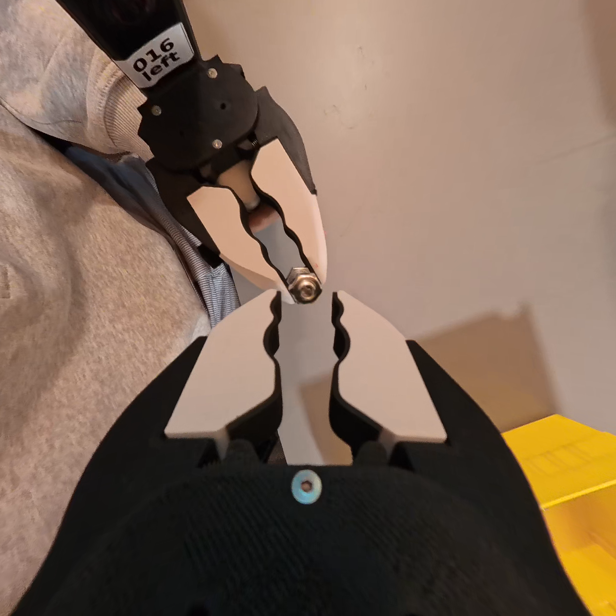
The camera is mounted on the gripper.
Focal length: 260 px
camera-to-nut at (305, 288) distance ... 17 centimetres
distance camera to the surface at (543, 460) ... 26 centimetres
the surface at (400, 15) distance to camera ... 28 centimetres
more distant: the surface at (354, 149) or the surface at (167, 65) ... the surface at (354, 149)
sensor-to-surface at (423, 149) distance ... 29 centimetres
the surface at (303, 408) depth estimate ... 32 centimetres
